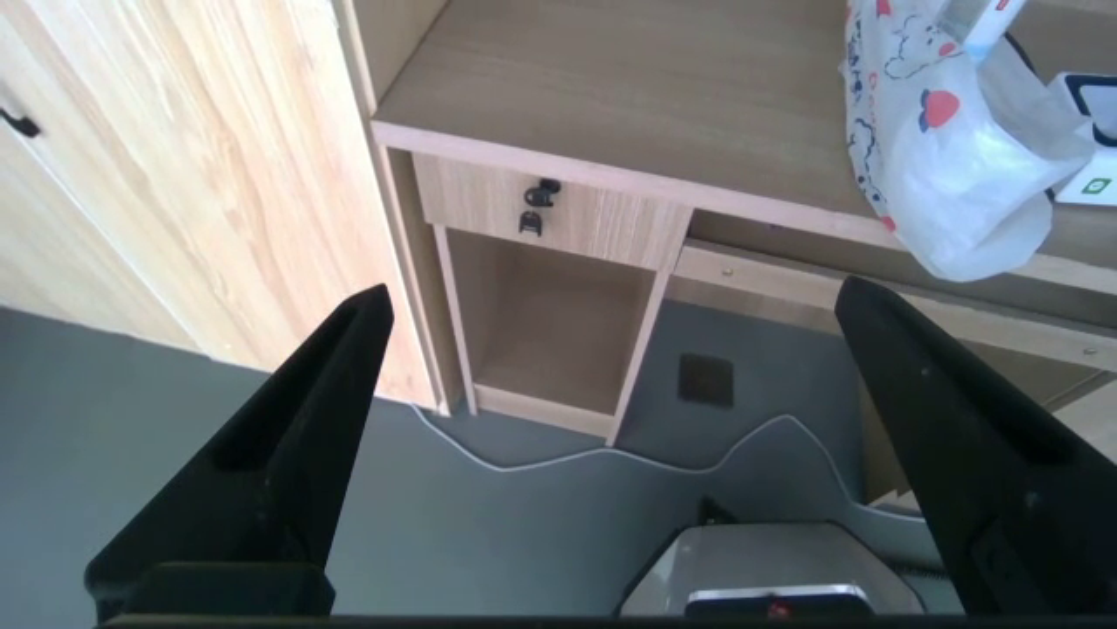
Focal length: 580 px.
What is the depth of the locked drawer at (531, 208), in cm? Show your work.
Physical size ~ 27.5 cm
Edge pixels: (420, 186), (681, 240)
Apparent size = sqrt((681 - 420)**2 + (240 - 186)**2) = 267 px
Distance = focal length * physical size / apparent size = 580 * 27.5 / 267 = 59.7 cm
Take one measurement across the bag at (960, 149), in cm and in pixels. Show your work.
Physical size ~ 24.8 cm
Edge pixels: (844, 33), (1046, 234)
Apparent size = sqrt((1046 - 844)**2 + (234 - 33)**2) = 285 px
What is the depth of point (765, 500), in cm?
105.2
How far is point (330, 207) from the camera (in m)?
0.634
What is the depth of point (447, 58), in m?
0.584
